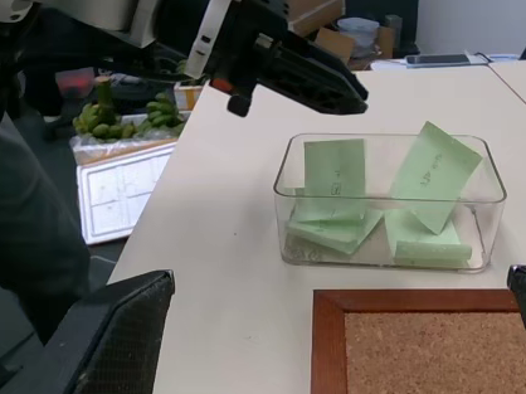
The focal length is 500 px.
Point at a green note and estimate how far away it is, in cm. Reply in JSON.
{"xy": [441, 164], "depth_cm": 36.2}
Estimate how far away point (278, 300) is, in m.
0.309
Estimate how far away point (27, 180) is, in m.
0.759
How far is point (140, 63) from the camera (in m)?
0.328
